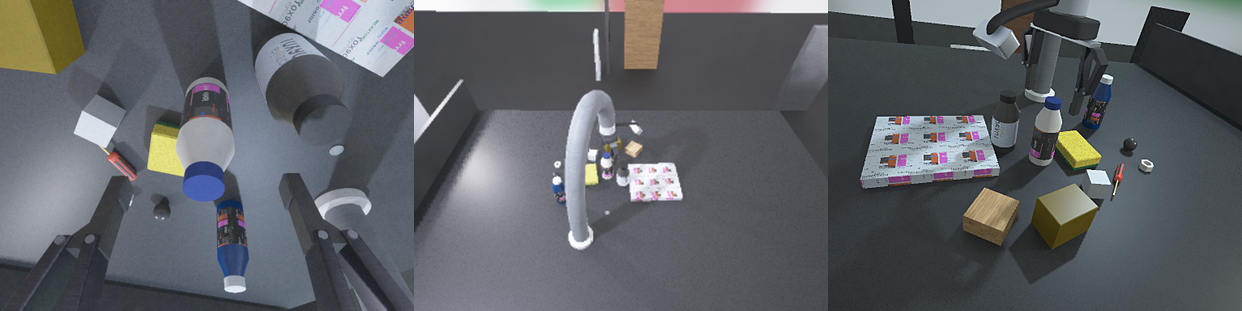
the coin at 336,150 or the ball at 161,212 in front	coin
the bottle at 205,139 z distance from camera (centimeters)	16
point 292,52 range from camera (centimeters)	16
the block at 99,121–the coin at 336,150 distance (centimeters)	31
the bottle at 205,139 / point 314,5 distance (centimeters)	14
range to the block at 99,121 (centimeters)	23
point 54,109 vs the screwdriver at 121,165 closest	point 54,109
